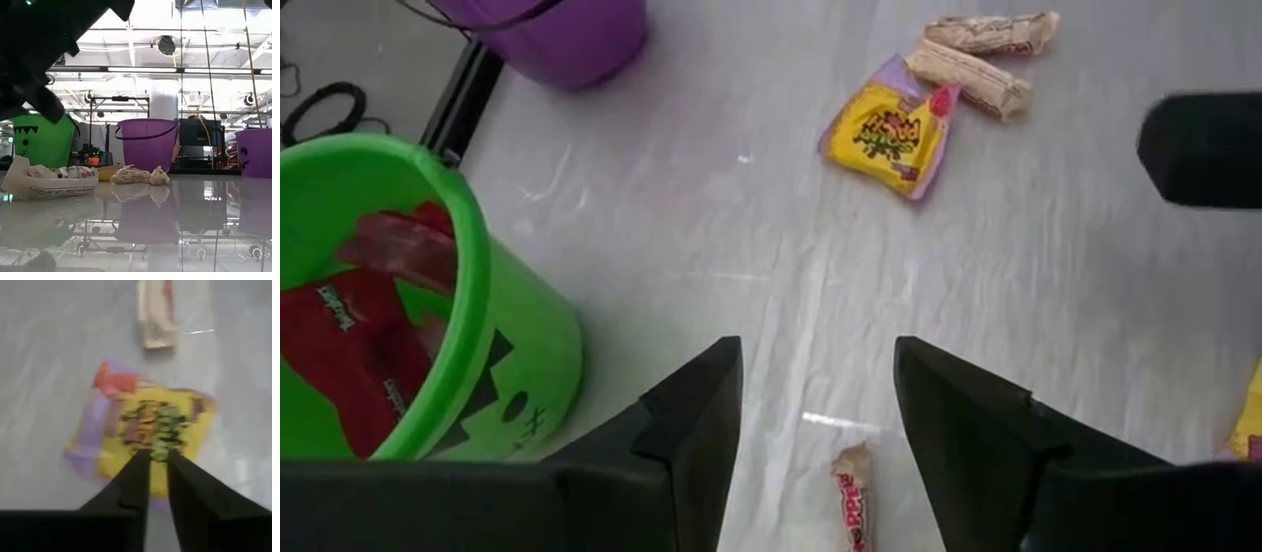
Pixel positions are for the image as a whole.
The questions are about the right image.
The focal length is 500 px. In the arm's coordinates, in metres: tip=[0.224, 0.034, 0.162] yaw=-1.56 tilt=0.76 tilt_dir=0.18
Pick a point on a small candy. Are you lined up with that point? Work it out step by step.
Small candy: at (855, 506)
Spot straight below the gripper: (845, 438)
Offset right in the picture ≈ 0.004 m
Offset up in the picture ≈ -0.033 m
Picture right, in the arm's axes = (cos(yaw), sin(yaw)) = (cos(-1.56), sin(-1.56)) = (0.011, -1.000)
Picture up, in the arm's axes = (-sin(yaw), cos(yaw)) = (1.000, 0.011)
Move = offset right × picture right + offset up × picture up = 0.004 × (0.011, -1.000) + (-0.033) × (1.000, 0.011) = (-0.033, -0.004) m
Target = tip + move = (0.224, 0.034) + (-0.033, -0.004) = (0.191, 0.030) m
Length of the move = √((-0.033)² + (-0.004)²) = 0.033 m
Lined up (within 0.02 m)? 0.033 ≥ 0.02, so no
